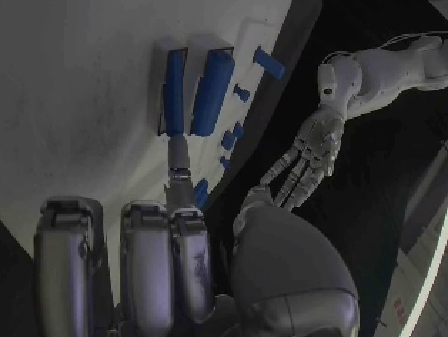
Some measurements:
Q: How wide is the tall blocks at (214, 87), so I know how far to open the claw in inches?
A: 0.9
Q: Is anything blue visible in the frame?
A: Yes, several blue pieces
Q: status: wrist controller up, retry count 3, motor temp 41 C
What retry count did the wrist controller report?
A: 3
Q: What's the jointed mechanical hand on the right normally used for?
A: Grasping and handling objects
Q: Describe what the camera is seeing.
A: A dark robotic hand up close reaches toward blue pieces on a pale surface, with a lighter robot arm and hand on the right.
